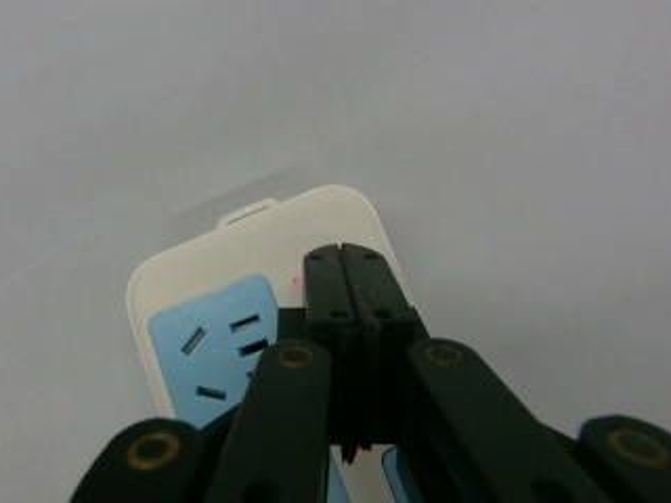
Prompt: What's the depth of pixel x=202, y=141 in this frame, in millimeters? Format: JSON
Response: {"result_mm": 150}

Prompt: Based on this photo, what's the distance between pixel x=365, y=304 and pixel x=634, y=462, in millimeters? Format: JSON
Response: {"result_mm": 42}

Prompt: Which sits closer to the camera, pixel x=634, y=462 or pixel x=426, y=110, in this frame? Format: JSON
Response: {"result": "pixel x=634, y=462"}

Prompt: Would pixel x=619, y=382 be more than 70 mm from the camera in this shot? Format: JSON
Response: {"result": true}

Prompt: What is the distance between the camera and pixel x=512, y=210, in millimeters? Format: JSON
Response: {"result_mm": 140}

